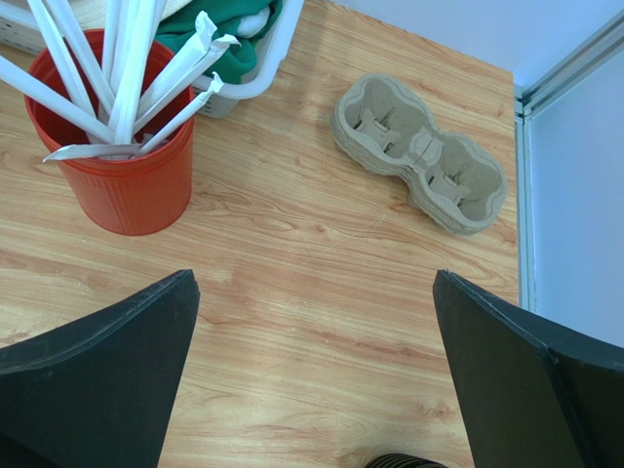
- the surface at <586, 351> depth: 7.6 centimeters
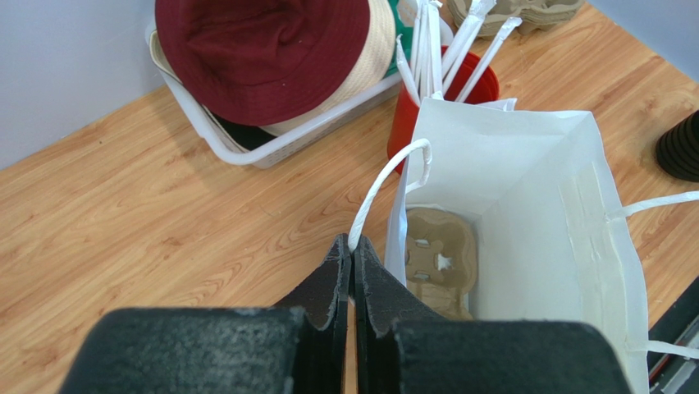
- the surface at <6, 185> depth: 48.8 centimeters
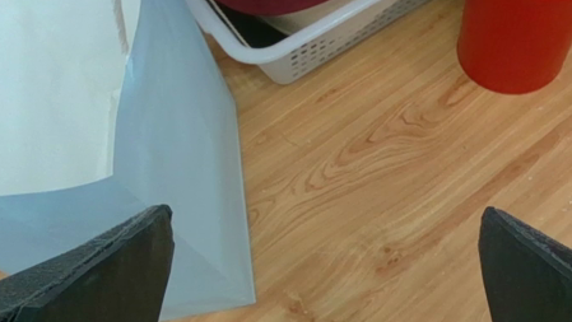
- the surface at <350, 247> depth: 48.2 centimeters
